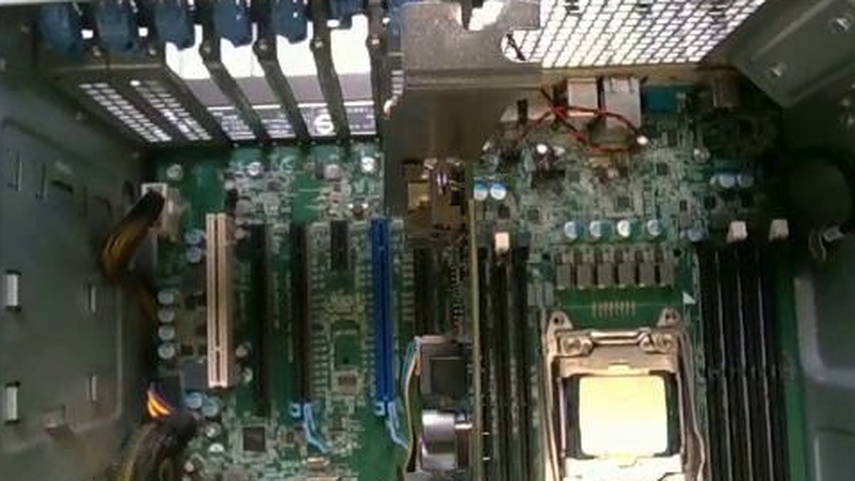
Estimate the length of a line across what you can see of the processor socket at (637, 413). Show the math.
Real size ≈ 7.3 cm
Opposite edges: (546, 417), (694, 412)
Size in the image = √((694 − 546)² + (417 − 412)²) = 148 px
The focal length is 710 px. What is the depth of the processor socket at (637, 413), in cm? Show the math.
Distance from the camera = focal length × real size ÷ size in the image = 710 × 7.3 ÷ 148 = 35.0 cm
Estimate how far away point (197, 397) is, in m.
0.349
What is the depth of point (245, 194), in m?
0.366
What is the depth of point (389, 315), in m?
0.351
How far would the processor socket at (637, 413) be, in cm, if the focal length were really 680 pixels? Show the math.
Distance from the camera = focal length × real size ÷ size in the image = 680 × 7.3 ÷ 148 = 33.5 cm
